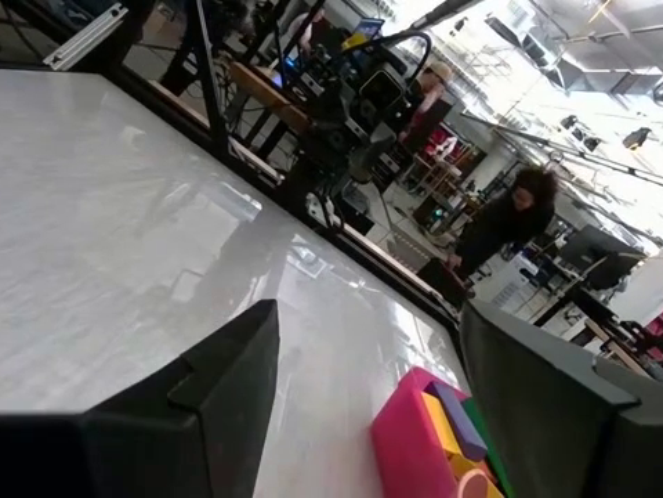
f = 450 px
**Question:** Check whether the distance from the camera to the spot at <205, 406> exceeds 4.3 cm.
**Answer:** yes

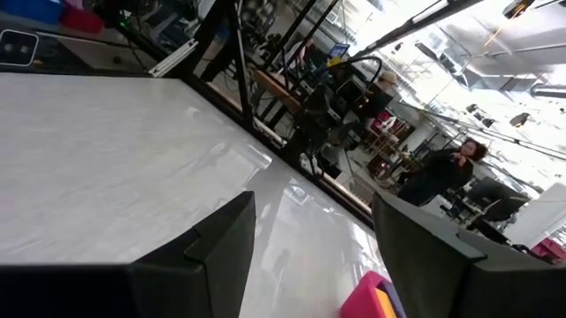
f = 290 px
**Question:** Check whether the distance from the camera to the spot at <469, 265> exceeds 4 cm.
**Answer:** yes

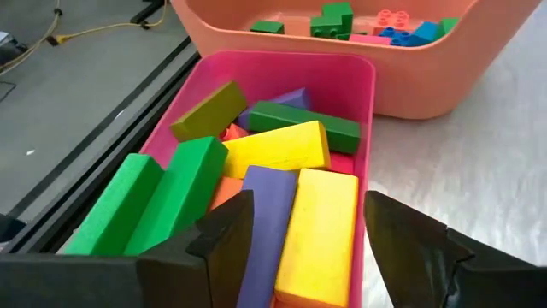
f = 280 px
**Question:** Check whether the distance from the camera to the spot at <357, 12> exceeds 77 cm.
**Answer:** no

